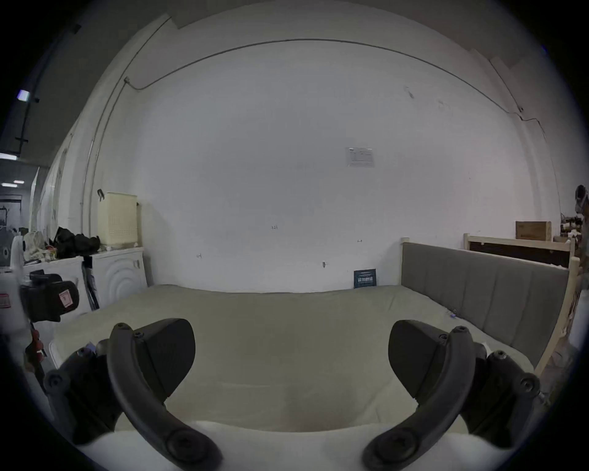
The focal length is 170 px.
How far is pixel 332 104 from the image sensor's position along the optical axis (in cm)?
119.8

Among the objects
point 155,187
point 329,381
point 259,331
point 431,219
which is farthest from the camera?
point 155,187

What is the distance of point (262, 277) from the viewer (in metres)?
1.260

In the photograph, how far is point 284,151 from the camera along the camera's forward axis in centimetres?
123.1

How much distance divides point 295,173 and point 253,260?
28.03 inches

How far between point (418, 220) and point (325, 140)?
988 millimetres

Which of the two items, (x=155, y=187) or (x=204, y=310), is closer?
(x=204, y=310)

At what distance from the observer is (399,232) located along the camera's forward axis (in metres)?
1.208

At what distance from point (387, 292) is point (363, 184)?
0.790 m

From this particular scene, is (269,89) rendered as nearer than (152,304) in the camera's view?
No

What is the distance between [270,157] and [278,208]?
40.5 cm

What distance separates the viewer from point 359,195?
121.8 centimetres

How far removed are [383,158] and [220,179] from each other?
4.332 ft

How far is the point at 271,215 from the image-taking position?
49.16 inches

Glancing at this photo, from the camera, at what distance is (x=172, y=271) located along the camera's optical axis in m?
1.303

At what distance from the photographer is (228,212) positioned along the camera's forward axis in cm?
126.3

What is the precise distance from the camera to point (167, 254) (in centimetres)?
130.4

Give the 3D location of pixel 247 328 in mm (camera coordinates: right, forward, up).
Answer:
(-214, 703, -420)

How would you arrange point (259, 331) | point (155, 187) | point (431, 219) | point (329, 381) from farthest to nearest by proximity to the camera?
point (155, 187)
point (431, 219)
point (259, 331)
point (329, 381)

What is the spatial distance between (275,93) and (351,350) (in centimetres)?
185.9

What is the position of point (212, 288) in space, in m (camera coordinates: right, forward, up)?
(-0.672, 1.282, -0.430)

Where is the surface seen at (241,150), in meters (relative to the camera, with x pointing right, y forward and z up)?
(-0.420, 1.244, 0.683)

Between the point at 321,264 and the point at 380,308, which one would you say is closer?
the point at 380,308
